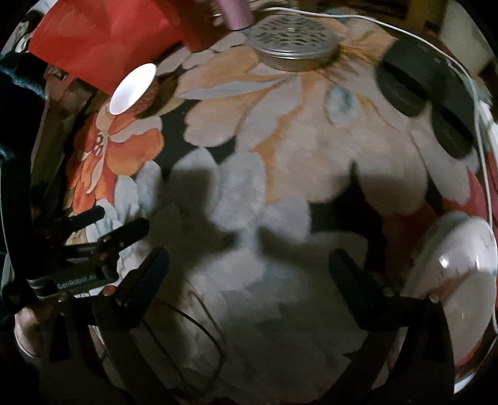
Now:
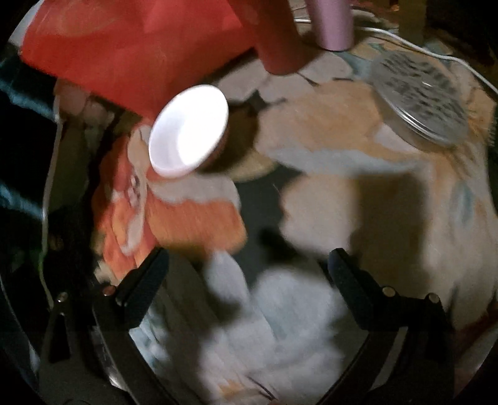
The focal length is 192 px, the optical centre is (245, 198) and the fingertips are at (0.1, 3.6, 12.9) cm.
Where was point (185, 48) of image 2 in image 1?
[135, 43]
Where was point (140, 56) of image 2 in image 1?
[107, 50]
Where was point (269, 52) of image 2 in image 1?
[188, 39]
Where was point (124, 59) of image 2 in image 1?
[97, 52]
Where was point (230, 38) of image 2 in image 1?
[164, 35]
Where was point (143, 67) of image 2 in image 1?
[108, 58]
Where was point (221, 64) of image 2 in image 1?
[160, 52]
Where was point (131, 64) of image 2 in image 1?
[101, 56]
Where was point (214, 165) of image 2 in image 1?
[149, 111]
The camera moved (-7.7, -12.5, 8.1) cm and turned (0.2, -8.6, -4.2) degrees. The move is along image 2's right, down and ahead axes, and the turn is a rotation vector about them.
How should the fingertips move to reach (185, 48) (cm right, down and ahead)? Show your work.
In image 1: (135, 43)
Lens distortion: too large to triangulate
Depth ≈ 17.7 cm
Right of the camera ≈ -7.6 cm
Down from the camera ≈ -18.9 cm
Offset = (right, down, depth) − fingertips = (-7.6, -18.9, 17.7) − (0.1, 3.6, 12.9) = (-7.7, -22.5, 4.8) cm
Would closing now pinch that exact spot? no
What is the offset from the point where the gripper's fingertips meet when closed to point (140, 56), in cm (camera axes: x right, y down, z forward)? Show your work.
In image 1: (107, 50)
Lens distortion: too large to triangulate
Depth ≈ 16.1 cm
Right of the camera ≈ -13.0 cm
Down from the camera ≈ -17.6 cm
Offset = (right, down, depth) − fingertips = (-13.0, -17.6, 16.1) − (0.1, 3.6, 12.9) = (-13.1, -21.2, 3.2) cm
Would closing now pinch that exact spot? no
